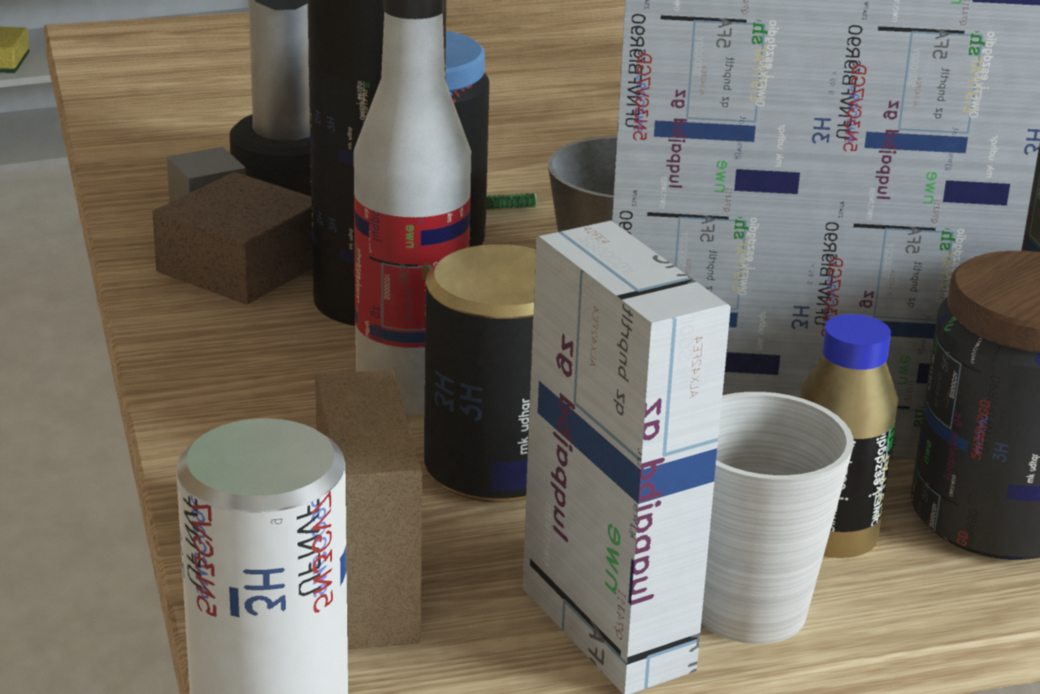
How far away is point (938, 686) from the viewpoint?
89.5 cm

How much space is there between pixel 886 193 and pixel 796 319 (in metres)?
0.080

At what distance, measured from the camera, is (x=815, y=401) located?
0.916 m

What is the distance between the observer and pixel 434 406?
967 mm

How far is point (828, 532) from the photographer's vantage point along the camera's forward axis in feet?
2.850

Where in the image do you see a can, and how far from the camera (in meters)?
[479,370], 0.939 meters

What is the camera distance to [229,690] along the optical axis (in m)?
0.796

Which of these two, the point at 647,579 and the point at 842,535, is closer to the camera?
the point at 647,579

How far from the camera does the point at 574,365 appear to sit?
0.823 metres

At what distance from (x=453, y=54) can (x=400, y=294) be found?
0.212 m

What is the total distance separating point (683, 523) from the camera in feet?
2.686

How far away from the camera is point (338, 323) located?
1138 mm

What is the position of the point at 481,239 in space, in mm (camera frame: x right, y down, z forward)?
(-24, -67, 1220)

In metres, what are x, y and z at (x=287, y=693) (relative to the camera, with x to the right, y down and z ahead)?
(-0.094, 0.140, 0.796)

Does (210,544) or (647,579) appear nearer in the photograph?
(210,544)

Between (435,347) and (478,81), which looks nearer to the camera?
(435,347)

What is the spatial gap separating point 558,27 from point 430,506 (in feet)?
2.341

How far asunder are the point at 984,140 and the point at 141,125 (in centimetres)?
66.5

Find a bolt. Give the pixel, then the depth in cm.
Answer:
[511, 201], 127.3 cm
